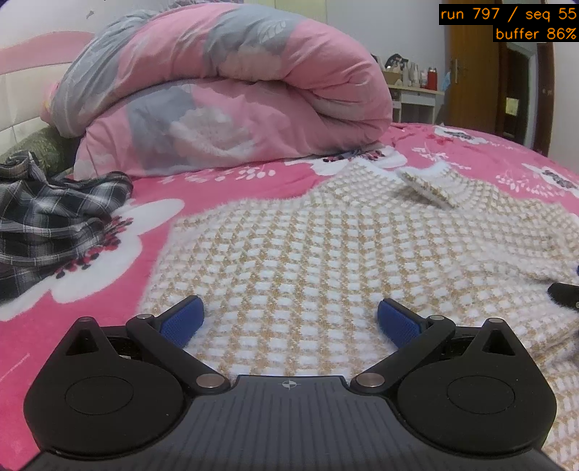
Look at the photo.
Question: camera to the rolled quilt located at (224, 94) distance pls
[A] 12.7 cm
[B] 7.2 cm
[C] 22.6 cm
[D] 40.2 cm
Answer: D

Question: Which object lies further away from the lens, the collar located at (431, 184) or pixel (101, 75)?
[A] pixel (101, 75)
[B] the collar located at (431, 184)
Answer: A

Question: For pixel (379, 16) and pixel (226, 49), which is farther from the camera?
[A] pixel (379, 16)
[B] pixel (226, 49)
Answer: A

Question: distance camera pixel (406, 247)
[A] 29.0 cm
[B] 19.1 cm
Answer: B

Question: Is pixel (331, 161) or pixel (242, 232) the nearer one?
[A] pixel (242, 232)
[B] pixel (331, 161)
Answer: A

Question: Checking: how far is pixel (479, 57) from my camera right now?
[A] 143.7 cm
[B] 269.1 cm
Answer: A

